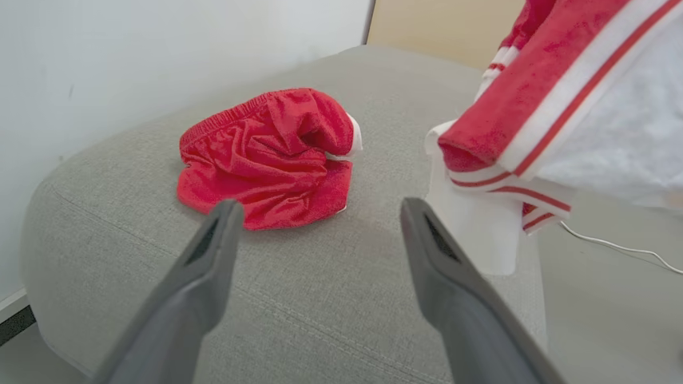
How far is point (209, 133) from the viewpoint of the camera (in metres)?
0.38

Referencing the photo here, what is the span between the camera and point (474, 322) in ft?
0.23

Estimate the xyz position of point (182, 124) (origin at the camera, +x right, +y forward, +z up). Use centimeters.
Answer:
(-20.6, 48.7, 8.7)

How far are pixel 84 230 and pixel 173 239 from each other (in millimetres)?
99

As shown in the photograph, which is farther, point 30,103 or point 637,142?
point 30,103

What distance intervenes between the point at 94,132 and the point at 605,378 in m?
0.98

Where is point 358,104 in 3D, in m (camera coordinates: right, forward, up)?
(0.026, 0.620, 0.141)

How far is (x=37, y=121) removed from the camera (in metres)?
0.48

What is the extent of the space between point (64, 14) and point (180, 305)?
57.2 cm

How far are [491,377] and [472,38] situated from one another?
1414mm

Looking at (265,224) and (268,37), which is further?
(268,37)

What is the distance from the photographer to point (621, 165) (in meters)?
0.17

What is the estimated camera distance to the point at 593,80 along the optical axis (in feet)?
0.51

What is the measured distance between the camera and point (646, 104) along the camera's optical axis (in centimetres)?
16.6

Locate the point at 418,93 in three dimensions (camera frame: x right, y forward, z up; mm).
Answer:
(141, 721, 182)

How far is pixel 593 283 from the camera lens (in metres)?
0.97

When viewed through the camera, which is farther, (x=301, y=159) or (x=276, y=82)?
(x=276, y=82)

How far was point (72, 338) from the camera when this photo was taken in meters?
0.41

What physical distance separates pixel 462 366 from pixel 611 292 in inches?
42.99

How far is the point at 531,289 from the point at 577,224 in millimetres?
951

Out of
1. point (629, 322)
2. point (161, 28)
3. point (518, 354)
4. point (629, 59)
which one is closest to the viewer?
point (518, 354)

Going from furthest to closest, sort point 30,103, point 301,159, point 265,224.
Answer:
point 30,103, point 301,159, point 265,224

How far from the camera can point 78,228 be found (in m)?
0.36
